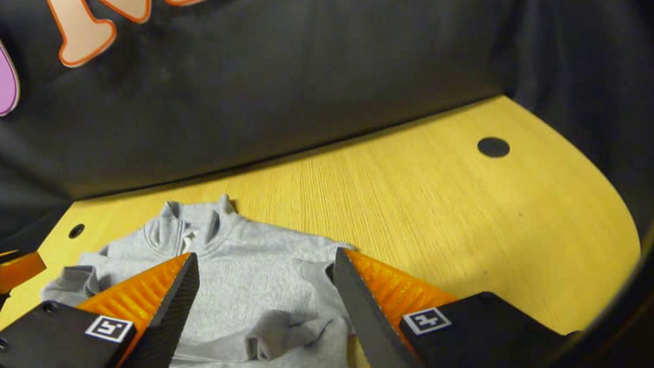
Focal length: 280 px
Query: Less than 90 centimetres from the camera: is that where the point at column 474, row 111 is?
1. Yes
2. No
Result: 1
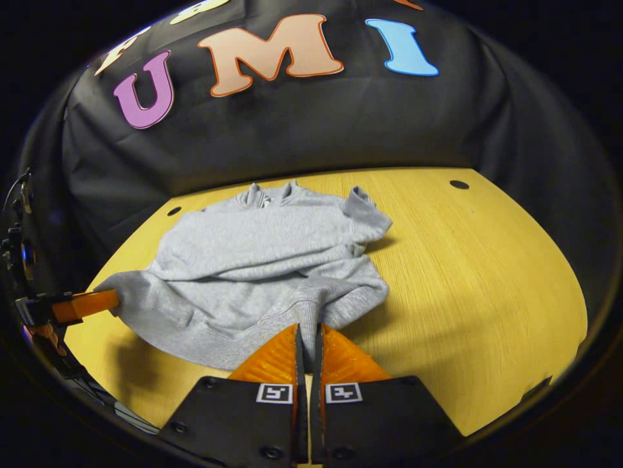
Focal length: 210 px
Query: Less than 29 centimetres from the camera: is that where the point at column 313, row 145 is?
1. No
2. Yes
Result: 1
